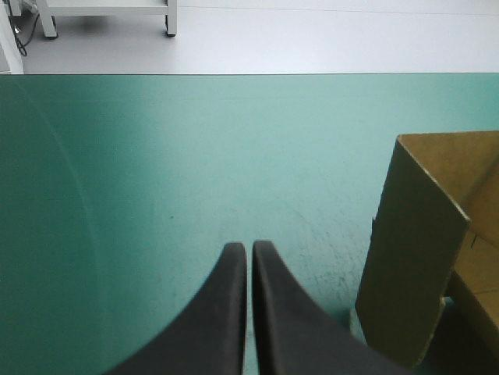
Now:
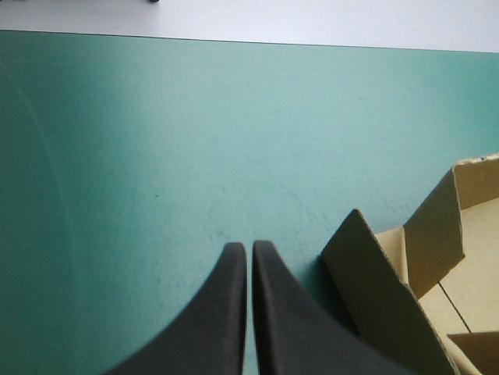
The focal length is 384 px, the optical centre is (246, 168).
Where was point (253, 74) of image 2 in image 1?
[259, 103]
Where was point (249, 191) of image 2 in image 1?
[256, 210]
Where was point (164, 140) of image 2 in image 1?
[178, 166]
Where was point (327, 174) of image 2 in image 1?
[330, 194]
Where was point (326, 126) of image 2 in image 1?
[328, 148]
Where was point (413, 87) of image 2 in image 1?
[413, 109]
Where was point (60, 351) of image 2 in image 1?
[86, 357]
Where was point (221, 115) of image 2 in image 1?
[230, 142]
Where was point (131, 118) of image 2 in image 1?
[148, 147]
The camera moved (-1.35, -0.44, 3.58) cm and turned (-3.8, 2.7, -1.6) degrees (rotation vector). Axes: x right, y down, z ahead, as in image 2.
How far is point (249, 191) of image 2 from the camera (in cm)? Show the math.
In image 1: (256, 210)
Lens distortion: small
With the camera's turn undone = (256, 210) rotated by (3.8, -2.7, 1.6) degrees = (237, 184)
Parallax in x = 237 - 249 = -12 px
Pixels from centre = 237 - 246 = -9 px
Depth = (focal length * move right - pixels from centre * move ahead) / parallax = (384 * (-1.35) - (-9) * 3.58) / (-12) = (-518.4 - (-32.22)) / (-12) = -486.18 / (-12) = 40.5 cm
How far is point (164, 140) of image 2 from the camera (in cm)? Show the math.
In image 1: (178, 166)
Lens distortion: small
With the camera's turn undone = (178, 166) rotated by (3.8, -2.7, 1.6) degrees = (159, 138)
Parallax in x = 159 - 164 = -5 px, too small to triangulate
Depth by eye ~ 43.1 cm
